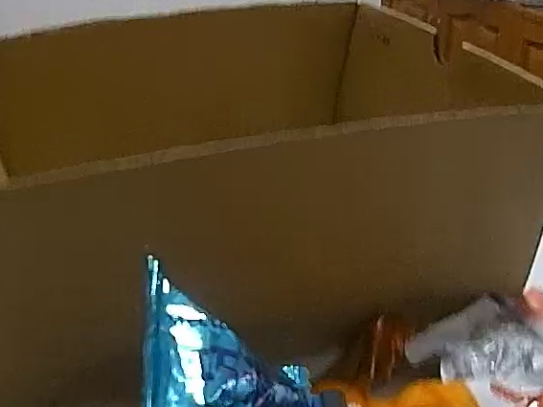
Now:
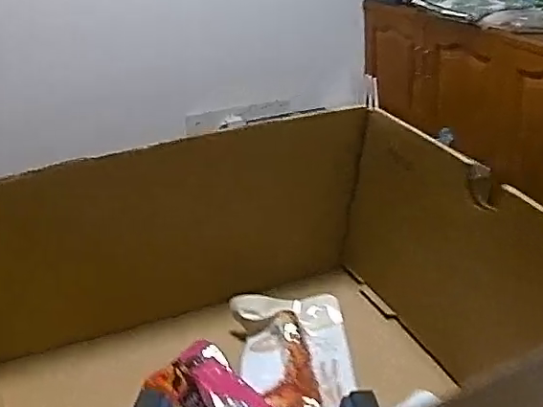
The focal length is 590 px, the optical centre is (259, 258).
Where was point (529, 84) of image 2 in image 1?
[535, 55]
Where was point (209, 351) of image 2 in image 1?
hidden
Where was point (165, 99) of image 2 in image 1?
hidden
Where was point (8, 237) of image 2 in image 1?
[42, 81]
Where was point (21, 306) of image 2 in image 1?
[46, 145]
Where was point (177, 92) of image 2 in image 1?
hidden
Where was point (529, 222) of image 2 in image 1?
[479, 69]
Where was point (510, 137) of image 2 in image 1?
hidden
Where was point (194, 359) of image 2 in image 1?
hidden
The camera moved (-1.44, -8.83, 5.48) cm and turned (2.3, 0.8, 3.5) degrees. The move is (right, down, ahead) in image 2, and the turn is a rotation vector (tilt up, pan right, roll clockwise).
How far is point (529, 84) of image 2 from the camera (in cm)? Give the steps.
In image 1: (535, 55)
Lens distortion: too large to triangulate
Depth by eye ~ 151.5 cm
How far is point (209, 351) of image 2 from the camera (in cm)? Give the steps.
In image 1: hidden, so can't triangulate
Depth by eye ~ 32.8 cm
